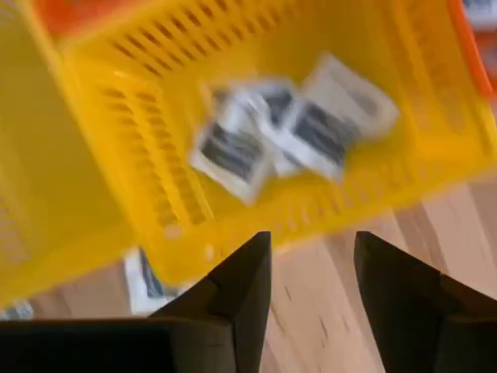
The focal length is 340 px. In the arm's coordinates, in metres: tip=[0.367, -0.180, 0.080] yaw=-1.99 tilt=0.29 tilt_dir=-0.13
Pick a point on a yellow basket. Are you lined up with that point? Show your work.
Yellow basket: at (295, 200)
Spot straight below the gripper: (317, 224)
Gap right in the picture ≈ -0.012 m
Gap up in the picture ≈ 0.005 m
Picture right, in the arm's axes = (cos(yaw), sin(yaw)) = (cos(-1.99), sin(-1.99)) = (-0.407, -0.913)
Picture up, in the arm's axes = (-sin(yaw), cos(yaw)) = (0.913, -0.407)
Move = gap right × picture right + gap up × picture up = -0.012 × (-0.407, -0.913) + 0.005 × (0.913, -0.407) = (0.009, 0.009) m
Target = tip + move = (0.367, -0.180) + (0.009, 0.009) = (0.376, -0.171) m
Distance to move = √(0.009² + 0.009²) = 0.013 m
Lined up (within 0.02 m)? 0.013 < 0.02, so yes
